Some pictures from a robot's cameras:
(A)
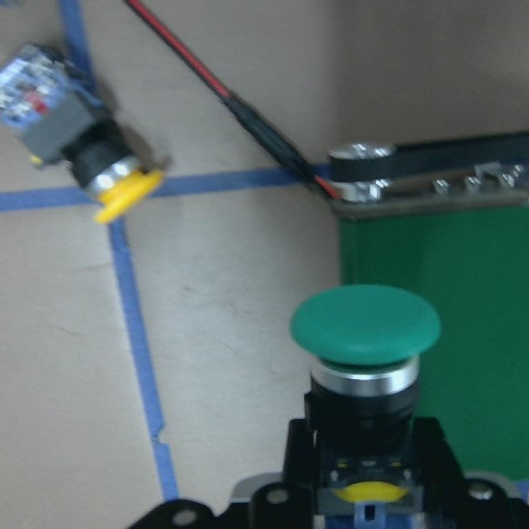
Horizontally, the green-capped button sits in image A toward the right.
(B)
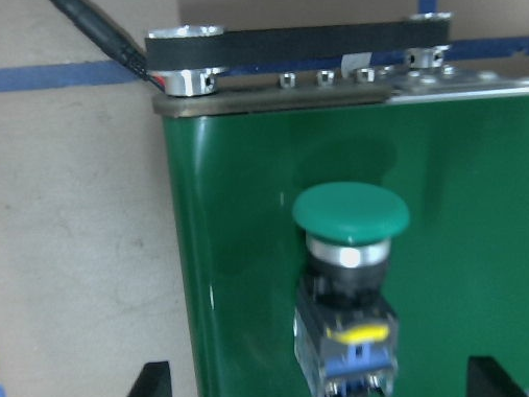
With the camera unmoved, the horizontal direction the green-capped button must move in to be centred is left.
